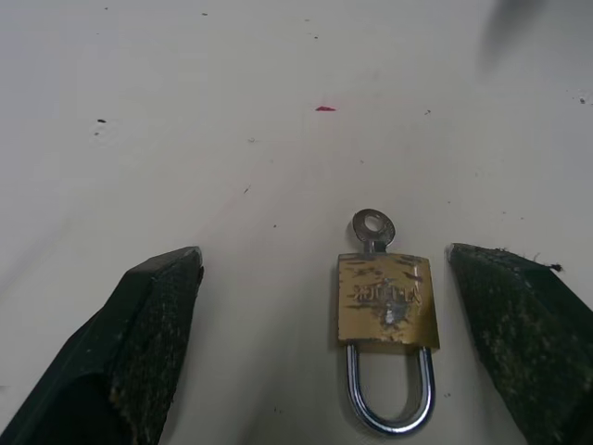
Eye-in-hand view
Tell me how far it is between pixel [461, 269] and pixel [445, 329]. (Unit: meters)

approx 0.016 meters

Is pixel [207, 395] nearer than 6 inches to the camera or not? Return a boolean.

True

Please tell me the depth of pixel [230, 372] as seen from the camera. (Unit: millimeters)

Close to 88 millimeters.

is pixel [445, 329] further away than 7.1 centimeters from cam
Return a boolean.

True

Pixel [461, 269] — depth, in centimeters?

I'd estimate 9.5 centimeters.

